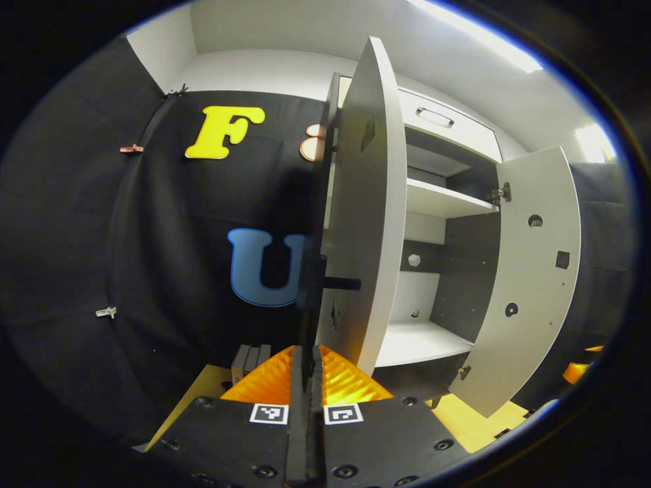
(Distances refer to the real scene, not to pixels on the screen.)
Query: How far would I have to move to get from the spot at pixel (132, 171) to the spot at pixel (317, 104) in a straight line?
Result: 67.3 centimetres
Query: Give me the depth of the spot at pixel (141, 299).
Result: 48.4 centimetres
Query: Estimate the distance from the camera to the spot at pixel (317, 104).
Result: 58.1 centimetres
Query: I'd like to know the distance between the spot at pixel (173, 162) and the spot at pixel (167, 388).
Result: 93.1 centimetres
